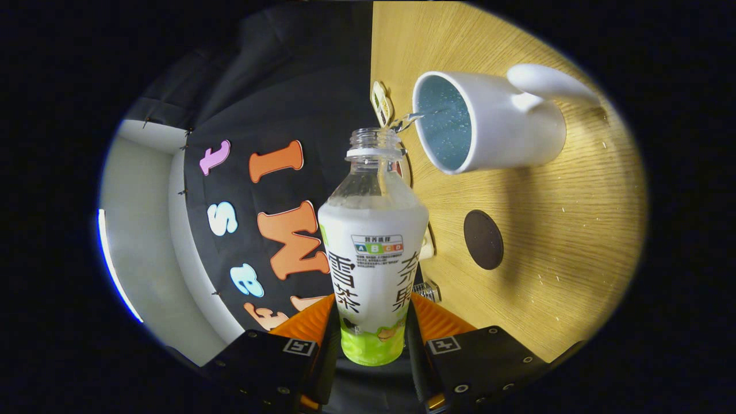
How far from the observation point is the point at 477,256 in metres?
0.264

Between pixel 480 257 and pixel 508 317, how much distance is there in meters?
0.124

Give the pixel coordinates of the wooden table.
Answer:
[563,241]

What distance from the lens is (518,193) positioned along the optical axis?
0.157m

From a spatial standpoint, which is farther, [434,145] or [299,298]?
[299,298]

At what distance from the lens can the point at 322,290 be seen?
773 millimetres

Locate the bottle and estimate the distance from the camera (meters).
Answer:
[373, 253], 0.081 meters

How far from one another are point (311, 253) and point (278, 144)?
586 millimetres

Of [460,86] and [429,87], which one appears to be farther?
[429,87]

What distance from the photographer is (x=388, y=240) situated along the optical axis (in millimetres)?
79

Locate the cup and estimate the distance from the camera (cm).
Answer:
(489, 123), 6.8 cm

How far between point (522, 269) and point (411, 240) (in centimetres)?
18.7

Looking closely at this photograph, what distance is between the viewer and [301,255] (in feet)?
2.484

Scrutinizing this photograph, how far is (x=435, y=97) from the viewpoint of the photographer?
10.2 centimetres

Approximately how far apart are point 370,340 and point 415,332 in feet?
0.128

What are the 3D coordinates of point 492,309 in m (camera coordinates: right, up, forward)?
(0.194, -0.176, 0.222)

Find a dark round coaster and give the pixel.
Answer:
(483,239)

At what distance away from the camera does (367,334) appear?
0.102 m

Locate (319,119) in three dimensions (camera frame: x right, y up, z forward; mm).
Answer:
(-240, 490, 723)

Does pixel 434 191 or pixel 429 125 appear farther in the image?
pixel 434 191

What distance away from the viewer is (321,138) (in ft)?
2.391
